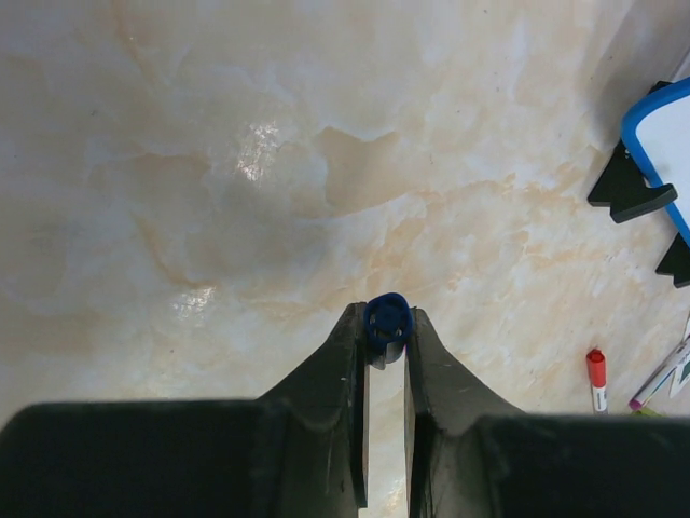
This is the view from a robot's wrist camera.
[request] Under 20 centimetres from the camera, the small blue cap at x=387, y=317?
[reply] yes
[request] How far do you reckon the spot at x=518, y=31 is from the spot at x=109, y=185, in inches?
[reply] ~5.8 inches
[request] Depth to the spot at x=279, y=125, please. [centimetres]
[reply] ~13.6 centimetres
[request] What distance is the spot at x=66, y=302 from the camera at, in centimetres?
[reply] ~12.8 centimetres
